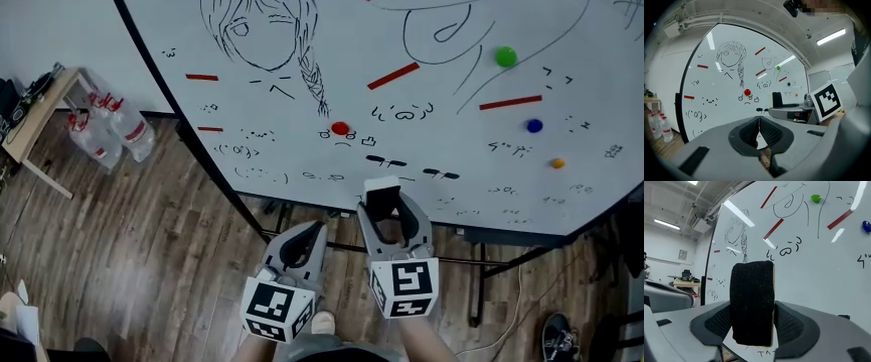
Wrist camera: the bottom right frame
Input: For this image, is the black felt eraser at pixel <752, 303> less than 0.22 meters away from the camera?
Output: yes
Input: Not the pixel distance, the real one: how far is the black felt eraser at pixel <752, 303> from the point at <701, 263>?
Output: About 4.03 meters.
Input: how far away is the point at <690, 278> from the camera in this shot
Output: Roughly 2.31 meters from the viewpoint.
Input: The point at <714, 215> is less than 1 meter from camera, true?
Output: no
